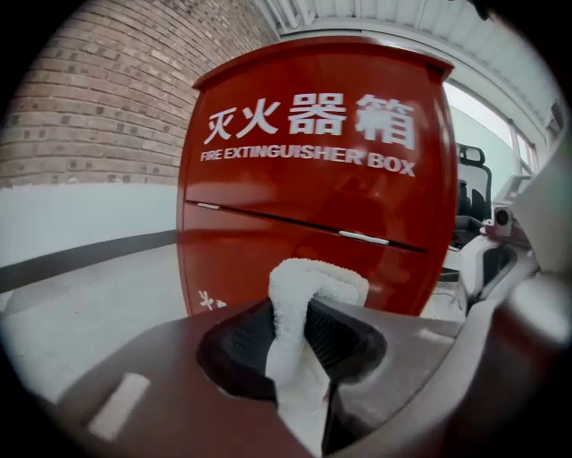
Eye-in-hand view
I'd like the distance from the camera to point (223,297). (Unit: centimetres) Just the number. 16.2
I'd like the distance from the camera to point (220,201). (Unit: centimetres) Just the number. 14.1
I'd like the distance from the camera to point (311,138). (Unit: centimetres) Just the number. 9.8
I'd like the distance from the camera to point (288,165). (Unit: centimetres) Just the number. 10.9
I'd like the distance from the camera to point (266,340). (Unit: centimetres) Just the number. 8.2
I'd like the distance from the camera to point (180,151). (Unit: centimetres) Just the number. 62.6
